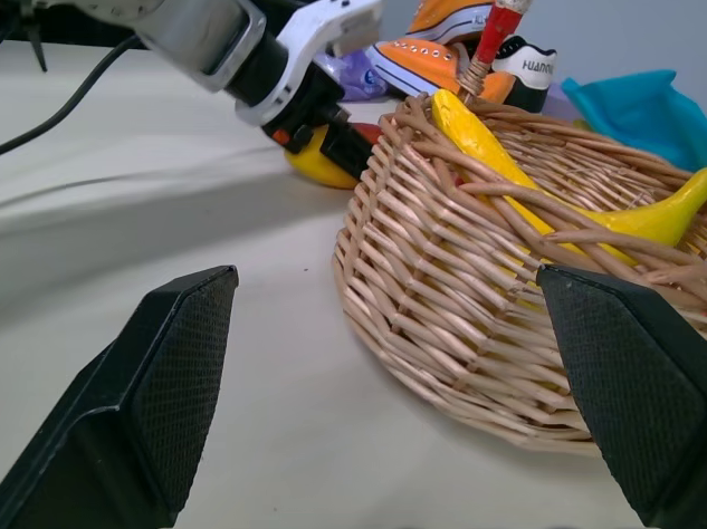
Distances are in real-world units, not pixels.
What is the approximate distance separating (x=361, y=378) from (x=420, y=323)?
0.140 ft

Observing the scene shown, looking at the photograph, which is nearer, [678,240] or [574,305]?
[574,305]

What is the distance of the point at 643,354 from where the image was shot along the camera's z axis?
0.224 ft

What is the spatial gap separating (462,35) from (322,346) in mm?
491

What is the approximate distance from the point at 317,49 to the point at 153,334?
0.28m

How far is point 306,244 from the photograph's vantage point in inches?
11.61

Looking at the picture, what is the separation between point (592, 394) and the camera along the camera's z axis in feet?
0.27

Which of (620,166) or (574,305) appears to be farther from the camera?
(620,166)

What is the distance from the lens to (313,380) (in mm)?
203

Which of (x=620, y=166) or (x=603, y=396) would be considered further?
(x=620, y=166)

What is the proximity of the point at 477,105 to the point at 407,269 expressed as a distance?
159 mm

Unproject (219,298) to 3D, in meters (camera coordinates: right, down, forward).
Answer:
(-0.027, 0.007, 0.091)

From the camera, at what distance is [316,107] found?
1.047ft

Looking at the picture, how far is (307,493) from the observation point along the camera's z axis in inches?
6.33

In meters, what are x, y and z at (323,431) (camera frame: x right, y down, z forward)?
(-0.012, 0.069, 0.182)

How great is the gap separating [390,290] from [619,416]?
125 millimetres

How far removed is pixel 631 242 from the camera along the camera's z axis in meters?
0.14

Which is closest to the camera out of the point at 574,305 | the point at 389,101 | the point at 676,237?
the point at 574,305

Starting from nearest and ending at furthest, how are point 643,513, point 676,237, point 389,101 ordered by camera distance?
point 643,513, point 676,237, point 389,101

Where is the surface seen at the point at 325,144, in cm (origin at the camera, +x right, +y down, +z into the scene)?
(-2.1, -8.9, 32.9)

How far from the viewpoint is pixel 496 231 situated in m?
0.16

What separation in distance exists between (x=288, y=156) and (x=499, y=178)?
0.22 m

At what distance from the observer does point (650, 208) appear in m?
0.25
